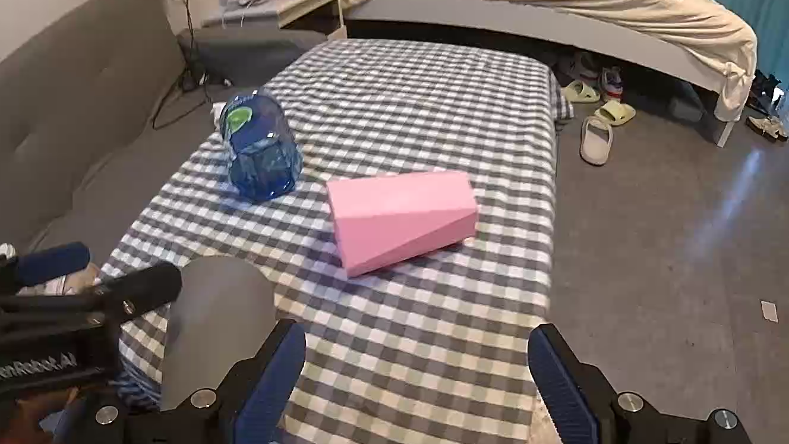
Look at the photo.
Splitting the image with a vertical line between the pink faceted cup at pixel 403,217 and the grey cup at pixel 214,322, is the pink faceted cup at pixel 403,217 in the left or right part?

right

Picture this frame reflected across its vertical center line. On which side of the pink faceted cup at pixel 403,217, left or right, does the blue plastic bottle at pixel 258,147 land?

right

